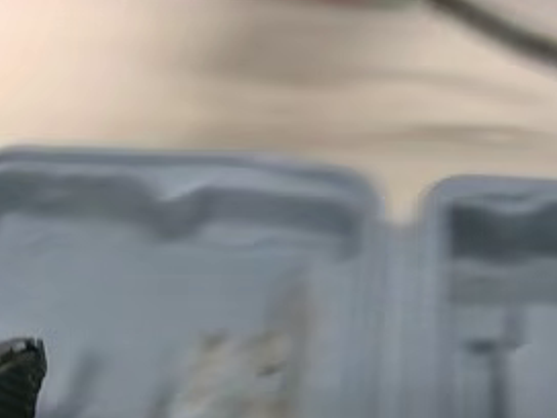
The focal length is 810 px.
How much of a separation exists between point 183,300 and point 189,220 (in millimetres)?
26

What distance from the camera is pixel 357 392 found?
0.181 meters

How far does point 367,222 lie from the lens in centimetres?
20.8

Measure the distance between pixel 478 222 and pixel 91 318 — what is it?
10.4cm

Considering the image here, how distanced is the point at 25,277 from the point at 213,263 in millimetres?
53

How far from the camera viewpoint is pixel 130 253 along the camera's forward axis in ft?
0.761

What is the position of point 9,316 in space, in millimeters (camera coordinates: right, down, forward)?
(-73, 29, 212)

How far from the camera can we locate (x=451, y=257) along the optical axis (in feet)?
0.695

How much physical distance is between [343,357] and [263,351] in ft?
0.069

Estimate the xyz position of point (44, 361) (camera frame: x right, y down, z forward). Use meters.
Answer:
(-0.030, 0.020, 0.100)

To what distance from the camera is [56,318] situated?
212mm

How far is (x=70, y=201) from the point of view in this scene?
23.7cm

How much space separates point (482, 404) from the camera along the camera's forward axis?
0.571ft

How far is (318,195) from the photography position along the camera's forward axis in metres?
0.216

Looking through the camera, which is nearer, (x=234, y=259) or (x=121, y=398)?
(x=121, y=398)

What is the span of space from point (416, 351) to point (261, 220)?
2.60 inches

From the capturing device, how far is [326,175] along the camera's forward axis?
217 millimetres

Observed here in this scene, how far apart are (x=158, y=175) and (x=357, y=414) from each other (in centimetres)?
8.8

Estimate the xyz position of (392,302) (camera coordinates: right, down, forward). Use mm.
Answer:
(26, 22, 188)
